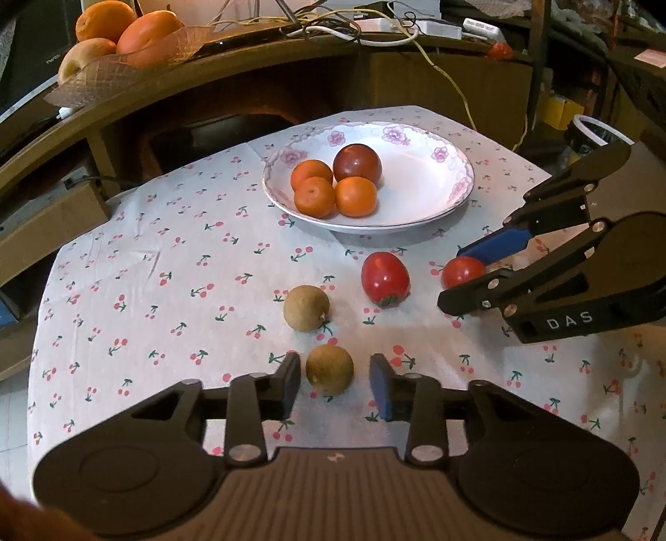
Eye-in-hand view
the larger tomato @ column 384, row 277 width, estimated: 2.9 cm
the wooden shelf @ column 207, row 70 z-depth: 26.9 cm
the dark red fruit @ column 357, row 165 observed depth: 23.9 cm
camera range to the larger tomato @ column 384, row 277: 17.9 cm
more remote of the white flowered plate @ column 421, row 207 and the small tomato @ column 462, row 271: The white flowered plate
